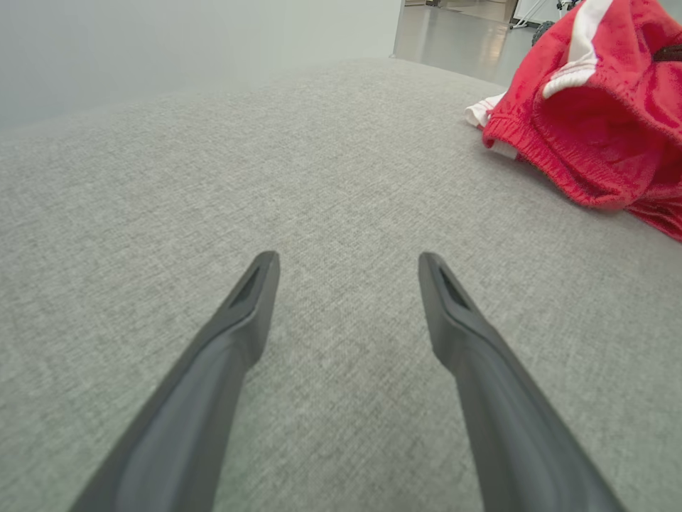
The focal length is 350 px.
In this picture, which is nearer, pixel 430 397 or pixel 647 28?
pixel 430 397

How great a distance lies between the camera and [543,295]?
14.0cm

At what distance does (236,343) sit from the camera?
0.07 meters

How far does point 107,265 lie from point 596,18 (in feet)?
0.96

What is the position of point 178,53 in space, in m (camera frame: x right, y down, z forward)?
(-0.257, -0.321, 0.527)

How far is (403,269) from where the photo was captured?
137 mm

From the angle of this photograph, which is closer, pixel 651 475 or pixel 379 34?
pixel 651 475

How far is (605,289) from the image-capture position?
5.89 inches

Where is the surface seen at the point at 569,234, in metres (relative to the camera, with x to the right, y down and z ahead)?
(0.117, -0.011, 0.176)

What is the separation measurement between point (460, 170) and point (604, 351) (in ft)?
0.40

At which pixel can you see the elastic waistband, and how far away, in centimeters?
[549,156], 20.4 centimeters

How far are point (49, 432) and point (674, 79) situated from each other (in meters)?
0.34

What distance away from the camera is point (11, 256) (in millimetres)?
115

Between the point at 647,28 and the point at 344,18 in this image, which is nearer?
the point at 647,28

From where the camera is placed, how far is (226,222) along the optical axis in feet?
0.47

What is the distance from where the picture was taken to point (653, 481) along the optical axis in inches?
3.74

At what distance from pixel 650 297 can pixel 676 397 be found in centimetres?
5.1

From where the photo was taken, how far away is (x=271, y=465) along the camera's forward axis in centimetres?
8.2
